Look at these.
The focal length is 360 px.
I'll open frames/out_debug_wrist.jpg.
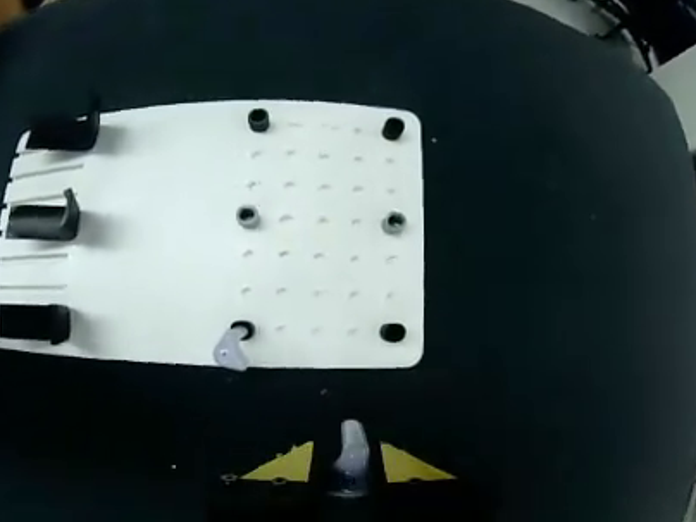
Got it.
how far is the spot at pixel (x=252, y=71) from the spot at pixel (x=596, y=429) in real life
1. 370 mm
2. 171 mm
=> 1
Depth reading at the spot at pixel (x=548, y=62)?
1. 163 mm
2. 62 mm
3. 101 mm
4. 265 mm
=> 4
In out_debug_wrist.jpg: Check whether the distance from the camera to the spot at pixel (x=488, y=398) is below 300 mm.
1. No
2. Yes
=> 2
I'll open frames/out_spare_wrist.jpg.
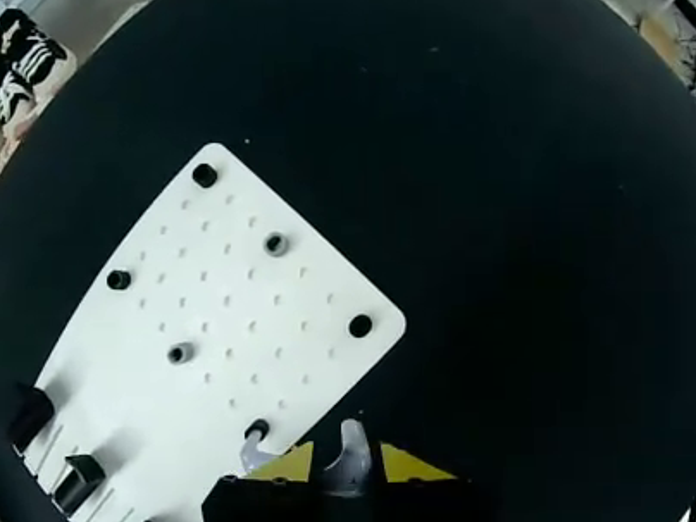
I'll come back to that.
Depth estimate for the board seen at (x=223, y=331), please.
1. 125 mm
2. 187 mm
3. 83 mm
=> 2
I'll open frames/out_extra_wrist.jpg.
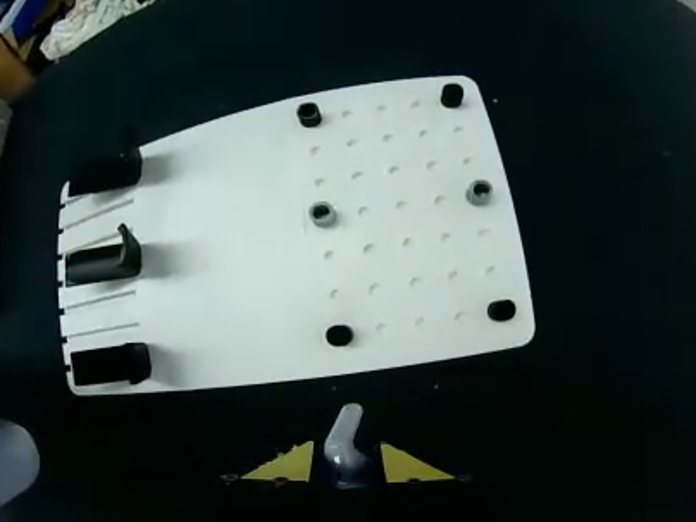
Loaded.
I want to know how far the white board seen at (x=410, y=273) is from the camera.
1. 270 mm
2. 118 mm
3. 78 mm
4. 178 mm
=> 4
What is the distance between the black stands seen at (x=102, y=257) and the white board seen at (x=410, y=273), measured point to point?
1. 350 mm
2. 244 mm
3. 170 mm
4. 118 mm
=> 3
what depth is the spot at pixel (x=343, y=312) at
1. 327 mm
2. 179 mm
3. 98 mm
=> 2
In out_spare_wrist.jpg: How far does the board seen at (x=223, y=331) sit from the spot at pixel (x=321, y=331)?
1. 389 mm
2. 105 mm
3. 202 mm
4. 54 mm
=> 4
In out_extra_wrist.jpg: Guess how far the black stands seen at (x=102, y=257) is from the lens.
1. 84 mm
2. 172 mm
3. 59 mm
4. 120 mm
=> 2
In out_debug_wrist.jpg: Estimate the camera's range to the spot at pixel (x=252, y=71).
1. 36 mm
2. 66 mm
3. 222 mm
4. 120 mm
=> 3
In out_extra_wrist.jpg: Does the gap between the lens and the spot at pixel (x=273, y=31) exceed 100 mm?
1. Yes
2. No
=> 1
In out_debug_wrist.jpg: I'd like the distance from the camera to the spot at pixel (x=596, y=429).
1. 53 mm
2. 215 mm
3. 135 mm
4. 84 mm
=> 2
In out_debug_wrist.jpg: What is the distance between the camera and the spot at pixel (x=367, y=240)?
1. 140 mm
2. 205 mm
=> 2
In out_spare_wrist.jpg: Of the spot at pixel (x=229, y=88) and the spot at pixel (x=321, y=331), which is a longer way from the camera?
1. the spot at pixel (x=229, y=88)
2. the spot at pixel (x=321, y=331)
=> 1
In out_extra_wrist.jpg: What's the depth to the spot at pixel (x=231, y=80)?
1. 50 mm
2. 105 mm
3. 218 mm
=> 3
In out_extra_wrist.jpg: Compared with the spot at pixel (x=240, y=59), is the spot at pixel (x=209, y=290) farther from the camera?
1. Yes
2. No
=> 2
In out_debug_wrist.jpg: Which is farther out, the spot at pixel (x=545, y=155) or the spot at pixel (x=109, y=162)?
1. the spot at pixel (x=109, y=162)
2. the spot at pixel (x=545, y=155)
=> 2
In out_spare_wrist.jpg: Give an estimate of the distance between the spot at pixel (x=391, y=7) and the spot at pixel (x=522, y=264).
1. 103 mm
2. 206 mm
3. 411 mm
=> 2
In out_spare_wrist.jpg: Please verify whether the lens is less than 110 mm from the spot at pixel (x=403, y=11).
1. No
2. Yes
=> 1
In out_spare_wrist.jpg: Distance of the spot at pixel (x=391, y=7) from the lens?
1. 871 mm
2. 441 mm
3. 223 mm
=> 3
